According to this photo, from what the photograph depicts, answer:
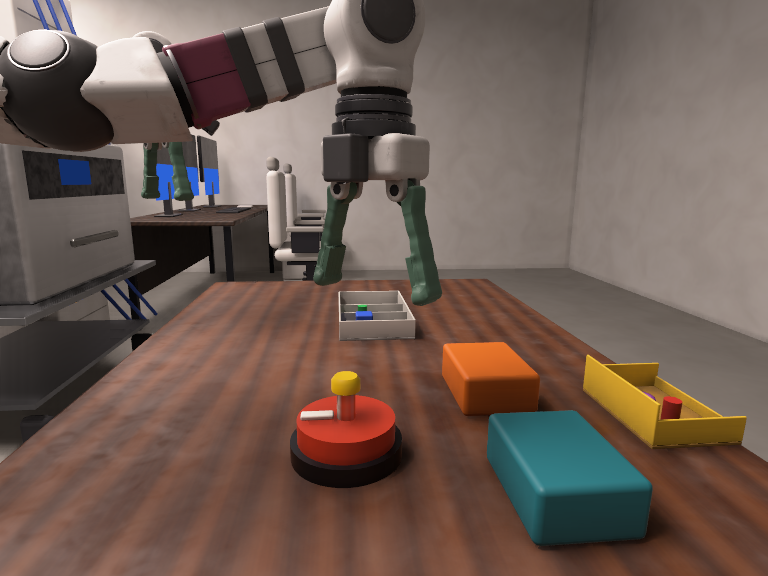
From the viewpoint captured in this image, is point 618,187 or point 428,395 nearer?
point 428,395

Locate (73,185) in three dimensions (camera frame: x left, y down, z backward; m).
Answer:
(1.293, -0.427, -1.971)

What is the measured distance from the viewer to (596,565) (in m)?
0.336

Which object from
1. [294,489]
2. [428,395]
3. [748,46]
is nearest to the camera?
[294,489]

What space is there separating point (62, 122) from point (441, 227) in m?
5.367

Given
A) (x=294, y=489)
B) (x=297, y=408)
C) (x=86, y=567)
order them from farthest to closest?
(x=297, y=408) → (x=294, y=489) → (x=86, y=567)

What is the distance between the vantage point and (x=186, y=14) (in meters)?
4.853

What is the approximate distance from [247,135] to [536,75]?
10.794 ft

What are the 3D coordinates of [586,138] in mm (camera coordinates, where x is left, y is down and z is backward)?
(-2309, -1705, -5398)

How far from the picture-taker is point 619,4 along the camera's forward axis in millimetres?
4738

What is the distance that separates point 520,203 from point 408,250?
1.445m

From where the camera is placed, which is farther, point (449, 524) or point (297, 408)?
point (297, 408)

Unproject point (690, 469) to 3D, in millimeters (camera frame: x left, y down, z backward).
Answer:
(-291, 173, -450)

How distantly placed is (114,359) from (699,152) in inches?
174.39

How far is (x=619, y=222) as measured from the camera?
4.790 metres

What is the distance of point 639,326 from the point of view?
3498 millimetres

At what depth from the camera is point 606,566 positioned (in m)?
0.336

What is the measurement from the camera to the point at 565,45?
5283mm

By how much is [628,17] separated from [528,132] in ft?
4.565

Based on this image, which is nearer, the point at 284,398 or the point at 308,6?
the point at 284,398

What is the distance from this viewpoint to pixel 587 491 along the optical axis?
343 mm

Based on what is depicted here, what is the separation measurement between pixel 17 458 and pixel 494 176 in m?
5.528

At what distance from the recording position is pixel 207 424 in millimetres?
526
